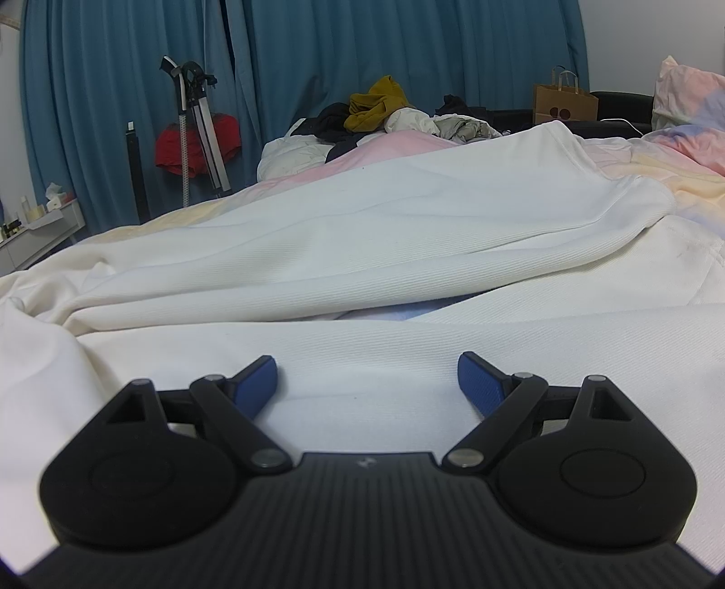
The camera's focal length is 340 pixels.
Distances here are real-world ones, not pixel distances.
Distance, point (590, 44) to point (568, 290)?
6.4ft
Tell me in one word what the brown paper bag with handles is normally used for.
Carrying
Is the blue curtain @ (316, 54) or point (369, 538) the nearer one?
point (369, 538)
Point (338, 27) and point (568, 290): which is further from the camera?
point (338, 27)
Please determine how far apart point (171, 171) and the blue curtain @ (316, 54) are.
2.8ft
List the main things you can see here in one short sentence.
I can see a black gripper, white fabric, a pile of clothes, a brown paper bag, a red item and blue curtains.
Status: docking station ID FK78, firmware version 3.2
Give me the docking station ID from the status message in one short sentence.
The docking station ID is FK78.
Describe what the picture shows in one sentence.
A black gripper faces a rumpled white cloth on what looks like a bed, with clothes piled up behind it and blue curtains in the background.
